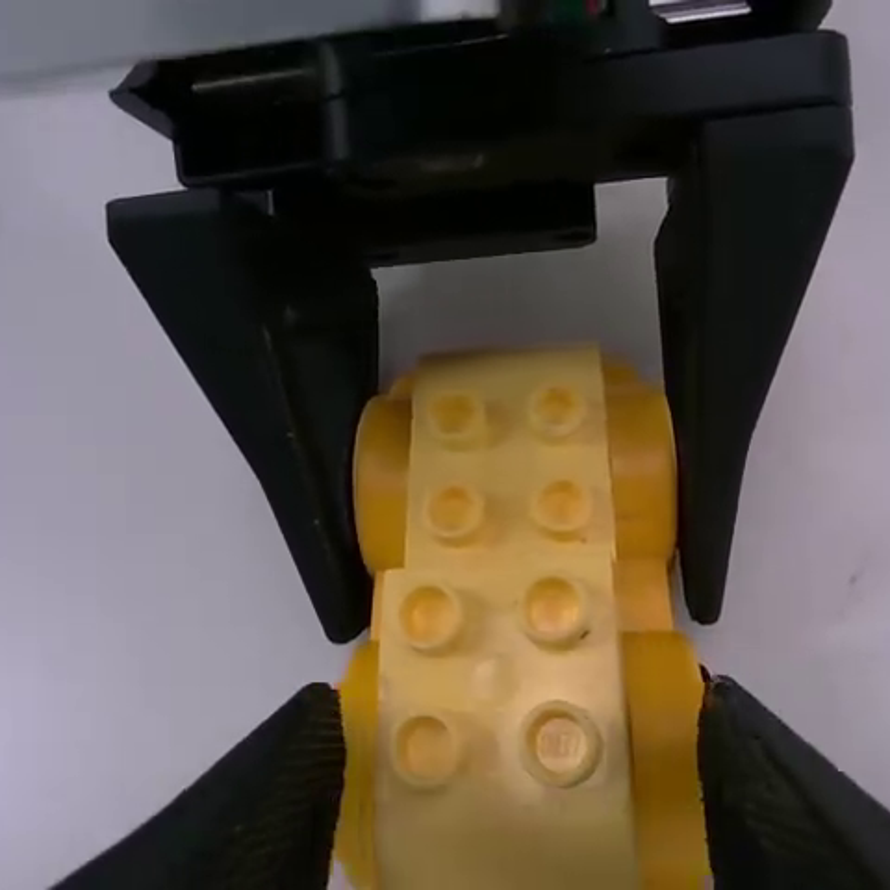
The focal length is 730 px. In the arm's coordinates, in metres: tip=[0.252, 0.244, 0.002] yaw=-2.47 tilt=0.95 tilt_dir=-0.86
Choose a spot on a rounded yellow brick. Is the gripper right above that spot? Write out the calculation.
Rounded yellow brick: at (562, 740)
Spot straight below the gripper: (519, 720)
Offset right in the picture ≈ 0.005 m
Offset up in the picture ≈ -0.003 m
Picture right, in the arm's axes = (cos(yaw), sin(yaw)) = (cos(-2.47), sin(-2.47)) = (-0.783, -0.622)
Picture up, in the arm's axes = (-sin(yaw), cos(yaw)) = (0.622, -0.783)
Move = offset right * picture right + offset up * picture up = 0.005 * (-0.783, -0.622) + (-0.003) * (0.622, -0.783) = (-0.006, -0.001) m
Target = tip + move = (0.252, 0.244) + (-0.006, -0.001) = (0.246, 0.243) m
Distance to move = sqrt((-0.006)^2 + (-0.001)^2) = 0.006 m
Lined up (within 0.02 m)? 0.006 < 0.02, so yes
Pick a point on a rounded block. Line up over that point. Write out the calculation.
Rounded block: at (555, 610)
Spot straight below the gripper: (519, 720)
Offset right in the picture ≈ 0.005 m
Offset up in the picture ≈ 0.014 m
Picture right, in the arm's axes = (cos(yaw), sin(yaw)) = (cos(-2.47), sin(-2.47)) = (-0.783, -0.622)
Picture up, in the arm's axes = (-sin(yaw), cos(yaw)) = (0.622, -0.783)
Move = offset right * picture right + offset up * picture up = 0.005 * (-0.783, -0.622) + 0.014 * (0.622, -0.783) = (0.005, -0.014) m
Target = tip + move = (0.252, 0.244) + (0.005, -0.014) = (0.257, 0.230) m
Distance to move = sqrt(0.005^2 + (-0.014)^2) = 0.015 m
Lined up before the move (within 0.02 m)? 0.015 < 0.02, so yes
